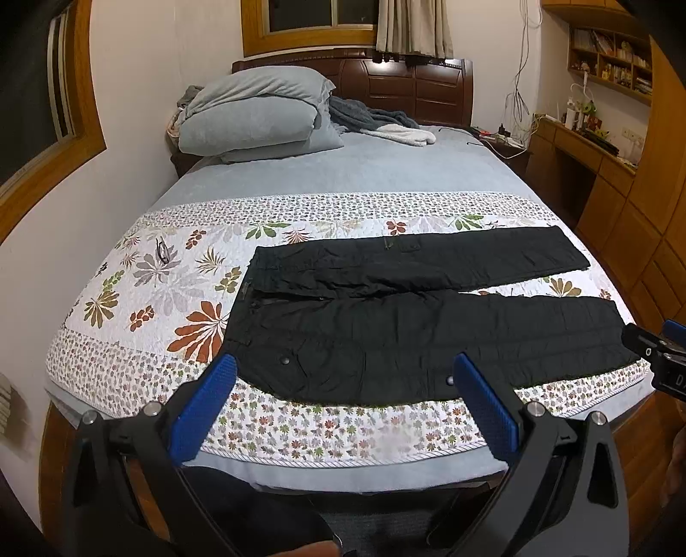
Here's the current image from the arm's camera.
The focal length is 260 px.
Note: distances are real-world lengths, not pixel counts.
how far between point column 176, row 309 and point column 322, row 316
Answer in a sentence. The segment joining point column 176, row 309 and point column 322, row 316 has a length of 34.0 centimetres.
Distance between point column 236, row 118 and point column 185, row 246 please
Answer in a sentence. The distance separating point column 236, row 118 and point column 185, row 246 is roughly 70.9 centimetres.
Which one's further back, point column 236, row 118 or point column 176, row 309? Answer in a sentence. In this photo, of point column 236, row 118 and point column 176, row 309, the more distant one is point column 236, row 118.
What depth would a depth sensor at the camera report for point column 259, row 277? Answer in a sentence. The distance from the camera to point column 259, row 277 is 58.1 centimetres.
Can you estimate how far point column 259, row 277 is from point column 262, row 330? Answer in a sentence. The straight-line distance between point column 262, row 330 and point column 259, row 277 is 15.7 centimetres.
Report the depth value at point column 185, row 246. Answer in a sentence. The depth of point column 185, row 246 is 69.0 centimetres.
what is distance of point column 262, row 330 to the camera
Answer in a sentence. The estimated depth of point column 262, row 330 from the camera is 46.8 centimetres.
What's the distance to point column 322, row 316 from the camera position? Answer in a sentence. Seen from the camera, point column 322, row 316 lies at a depth of 49.1 centimetres.
